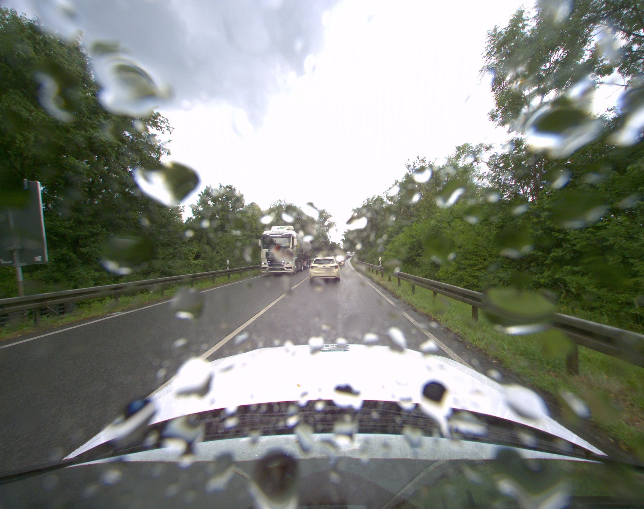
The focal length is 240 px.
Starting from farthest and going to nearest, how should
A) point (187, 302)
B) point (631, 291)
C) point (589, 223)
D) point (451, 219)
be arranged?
point (451, 219)
point (187, 302)
point (589, 223)
point (631, 291)

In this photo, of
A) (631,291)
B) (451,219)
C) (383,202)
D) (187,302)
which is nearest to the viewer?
(631,291)

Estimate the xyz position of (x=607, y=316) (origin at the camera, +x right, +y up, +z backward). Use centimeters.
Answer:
(586, -131, -503)

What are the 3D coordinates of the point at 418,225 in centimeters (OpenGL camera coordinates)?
(708, 213, -1852)

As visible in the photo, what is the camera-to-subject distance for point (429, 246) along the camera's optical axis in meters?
14.3

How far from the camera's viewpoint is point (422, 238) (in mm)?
15492

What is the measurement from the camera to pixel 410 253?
17.3m

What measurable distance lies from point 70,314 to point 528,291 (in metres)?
13.2

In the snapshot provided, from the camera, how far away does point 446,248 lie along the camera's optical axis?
12.5 m

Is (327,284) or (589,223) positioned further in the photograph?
(327,284)

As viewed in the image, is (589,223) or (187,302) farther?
(187,302)

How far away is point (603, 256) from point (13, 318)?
13.3 m

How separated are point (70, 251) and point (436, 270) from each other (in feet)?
53.1

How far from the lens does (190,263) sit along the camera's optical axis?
16.6 metres

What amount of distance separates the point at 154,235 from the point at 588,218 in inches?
763

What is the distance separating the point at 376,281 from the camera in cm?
1311

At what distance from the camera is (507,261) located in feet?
30.1

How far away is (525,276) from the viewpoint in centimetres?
689

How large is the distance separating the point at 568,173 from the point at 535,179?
1074 mm

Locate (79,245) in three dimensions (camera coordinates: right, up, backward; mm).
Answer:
(-10982, 324, -10703)

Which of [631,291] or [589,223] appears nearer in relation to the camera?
[631,291]

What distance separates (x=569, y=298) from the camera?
5.97m

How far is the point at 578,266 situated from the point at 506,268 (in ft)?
9.96
